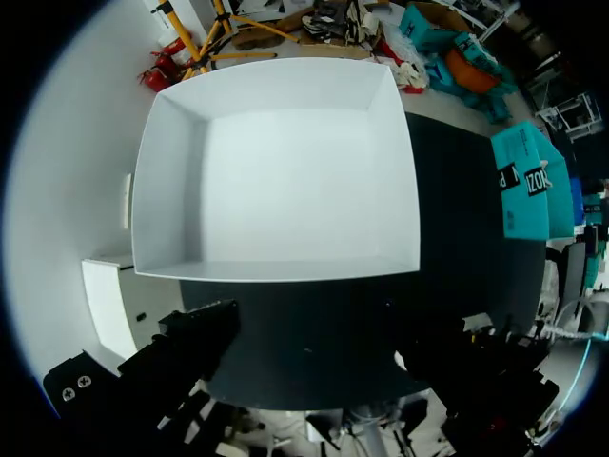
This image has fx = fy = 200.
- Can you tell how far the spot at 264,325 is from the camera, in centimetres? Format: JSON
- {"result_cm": 34.5}
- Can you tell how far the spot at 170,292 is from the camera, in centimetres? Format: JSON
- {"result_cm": 82.7}
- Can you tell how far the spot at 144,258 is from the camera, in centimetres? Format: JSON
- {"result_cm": 22.6}
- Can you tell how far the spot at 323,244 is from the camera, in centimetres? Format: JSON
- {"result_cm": 34.3}
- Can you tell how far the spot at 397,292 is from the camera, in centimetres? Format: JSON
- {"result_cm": 34.6}
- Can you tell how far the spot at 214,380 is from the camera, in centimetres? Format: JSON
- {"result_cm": 34.7}
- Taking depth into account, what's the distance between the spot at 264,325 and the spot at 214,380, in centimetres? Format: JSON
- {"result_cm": 23.0}
